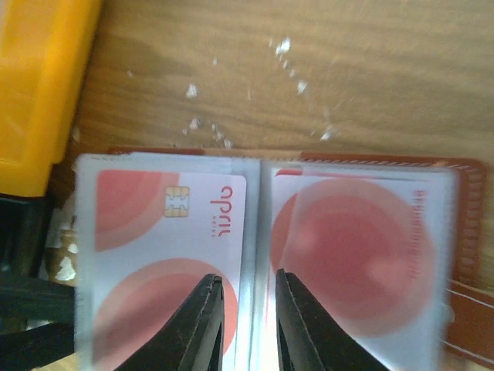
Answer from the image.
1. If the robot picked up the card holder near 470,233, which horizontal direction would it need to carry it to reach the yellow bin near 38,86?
left
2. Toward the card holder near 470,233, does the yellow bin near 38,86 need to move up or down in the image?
down
